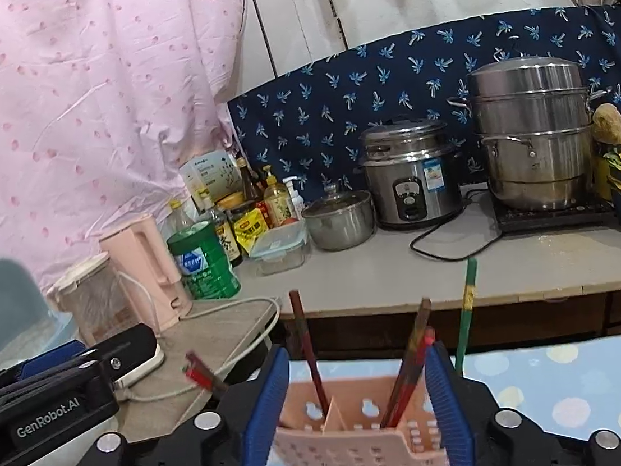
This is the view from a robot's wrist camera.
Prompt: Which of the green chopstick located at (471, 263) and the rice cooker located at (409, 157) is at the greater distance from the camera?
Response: The rice cooker.

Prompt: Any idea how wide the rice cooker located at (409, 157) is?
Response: 22.7cm.

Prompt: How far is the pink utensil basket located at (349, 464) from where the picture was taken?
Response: 26.7cm.

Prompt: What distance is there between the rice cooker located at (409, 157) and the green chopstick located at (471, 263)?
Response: 58.4cm.

